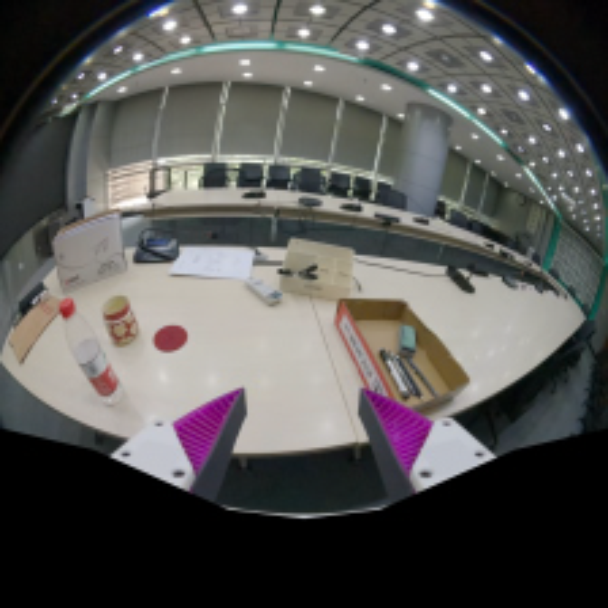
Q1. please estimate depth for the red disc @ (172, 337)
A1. Approximately 500 millimeters

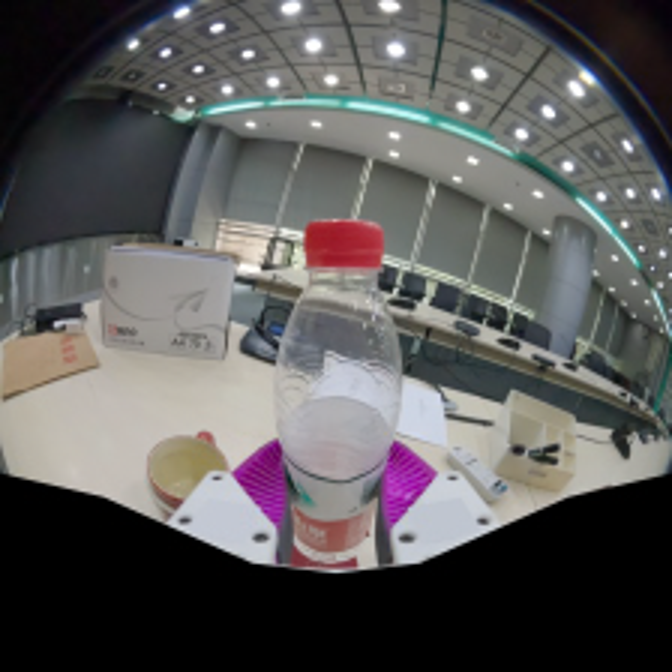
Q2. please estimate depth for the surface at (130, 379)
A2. Approximately 365 millimeters

